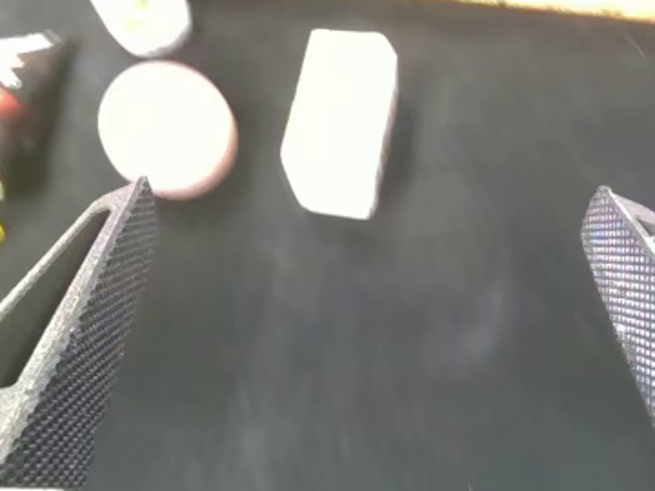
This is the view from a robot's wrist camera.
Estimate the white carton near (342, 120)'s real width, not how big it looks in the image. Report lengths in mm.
51mm
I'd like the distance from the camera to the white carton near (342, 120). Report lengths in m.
0.285m
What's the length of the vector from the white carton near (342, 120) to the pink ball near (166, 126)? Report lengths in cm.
8.8cm
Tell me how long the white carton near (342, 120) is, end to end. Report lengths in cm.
9.6cm
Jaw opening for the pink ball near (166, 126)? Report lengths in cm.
7.7cm
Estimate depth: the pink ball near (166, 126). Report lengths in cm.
29.5cm
